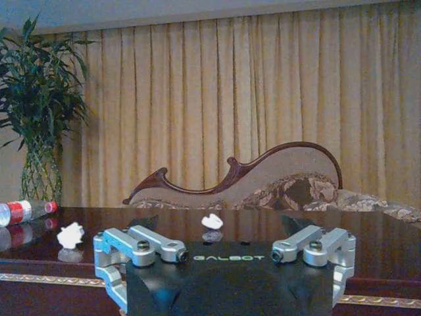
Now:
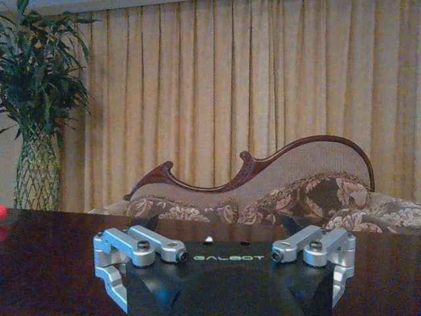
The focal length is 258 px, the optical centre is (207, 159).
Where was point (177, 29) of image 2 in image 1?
[167, 47]
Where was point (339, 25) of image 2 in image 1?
[310, 45]
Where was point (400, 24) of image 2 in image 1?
[360, 46]
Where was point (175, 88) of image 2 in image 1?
[166, 101]
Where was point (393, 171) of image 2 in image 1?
[360, 171]
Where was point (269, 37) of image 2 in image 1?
[250, 56]
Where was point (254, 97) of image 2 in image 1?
[238, 109]
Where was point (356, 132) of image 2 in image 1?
[327, 138]
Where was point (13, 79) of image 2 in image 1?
[19, 95]
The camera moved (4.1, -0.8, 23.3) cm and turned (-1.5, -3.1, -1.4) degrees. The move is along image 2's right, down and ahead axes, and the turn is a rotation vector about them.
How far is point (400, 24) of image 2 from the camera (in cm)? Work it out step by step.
Same point in image 1: (360, 46)
Lens distortion: small
With the camera's turn undone = (360, 46) rotated by (1.5, 3.1, 1.4) degrees = (385, 38)
Disparity in x = 385 - 400 = -15 px
Pixels from centre = 385 - 207 = 178 px
Depth = (focal length × move right - pixels from centre × move ahead) / disparity = (258 × 4.1 - 178 × 23.3) / (-15) = (1057.8 - 4147.4) / (-15) = -3089.6 / (-15) = 206.0 cm
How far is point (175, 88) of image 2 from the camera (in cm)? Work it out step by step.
Same point in image 1: (166, 101)
Lens distortion: small
With the camera's turn undone = (166, 101) rotated by (1.5, 3.1, 1.4) degrees = (181, 93)
Disparity in x = 181 - 175 = 6 px, too small to triangulate
Estimated depth ≈ 238.8 cm
